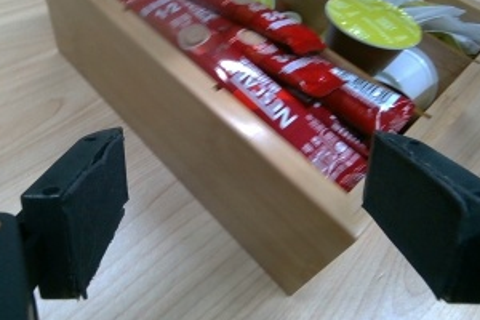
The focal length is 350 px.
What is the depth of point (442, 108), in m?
0.165
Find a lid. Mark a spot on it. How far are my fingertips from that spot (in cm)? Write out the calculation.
Where the fingertips would meet: pixel (240, 154), depth ≈ 11.4 cm
Lid: pixel (362, 15), depth ≈ 19.0 cm
Ahead = object depth − fingertip depth = 19.0 − 11.4 = 7.6 cm
Right of the fingertips ≈ 7.3 cm
Down from the fingertips ≈ -7.1 cm
Straight-line distance = √(ahead² + right² + down²) = √(7.6² + 7.3² + (-7.1)²) = 12.7 cm
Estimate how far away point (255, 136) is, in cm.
13.6
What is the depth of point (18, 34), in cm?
26.4
